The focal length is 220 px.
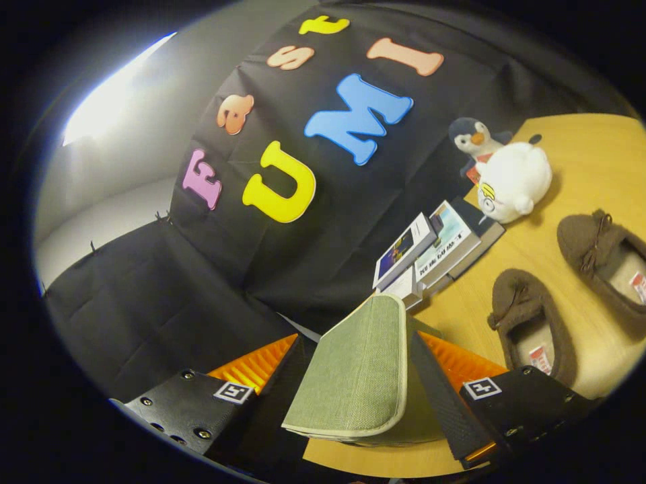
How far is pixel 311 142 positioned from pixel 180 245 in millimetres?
969

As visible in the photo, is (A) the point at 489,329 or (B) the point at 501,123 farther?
(B) the point at 501,123

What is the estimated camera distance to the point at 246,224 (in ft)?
3.315

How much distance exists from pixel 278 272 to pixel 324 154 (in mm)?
659

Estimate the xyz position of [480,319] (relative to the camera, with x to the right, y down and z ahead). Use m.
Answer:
(0.257, 0.149, 0.277)

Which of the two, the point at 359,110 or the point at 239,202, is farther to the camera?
the point at 239,202

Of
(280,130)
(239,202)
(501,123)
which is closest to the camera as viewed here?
(501,123)

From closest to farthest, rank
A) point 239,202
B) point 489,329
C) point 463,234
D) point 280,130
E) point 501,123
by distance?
point 489,329 → point 463,234 → point 501,123 → point 280,130 → point 239,202

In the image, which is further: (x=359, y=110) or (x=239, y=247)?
(x=239, y=247)

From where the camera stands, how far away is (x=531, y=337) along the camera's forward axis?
156 mm

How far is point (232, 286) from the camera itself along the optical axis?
109.6cm

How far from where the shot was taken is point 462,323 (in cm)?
31.1

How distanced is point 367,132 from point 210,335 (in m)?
1.125

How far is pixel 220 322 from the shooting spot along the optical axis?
0.882 meters

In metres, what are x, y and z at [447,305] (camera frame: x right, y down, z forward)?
(0.252, 0.150, 0.383)

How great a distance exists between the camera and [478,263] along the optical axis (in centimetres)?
36.3

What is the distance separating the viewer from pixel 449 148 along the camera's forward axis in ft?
2.021

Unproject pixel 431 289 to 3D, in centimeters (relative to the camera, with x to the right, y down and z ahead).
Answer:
(24.3, 12.3, 44.4)

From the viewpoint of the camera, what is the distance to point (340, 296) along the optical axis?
1.020 meters

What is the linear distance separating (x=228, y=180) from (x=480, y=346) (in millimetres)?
1117

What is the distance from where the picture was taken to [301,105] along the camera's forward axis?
2.330ft

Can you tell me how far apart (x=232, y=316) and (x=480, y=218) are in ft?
3.504

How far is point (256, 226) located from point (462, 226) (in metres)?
0.855
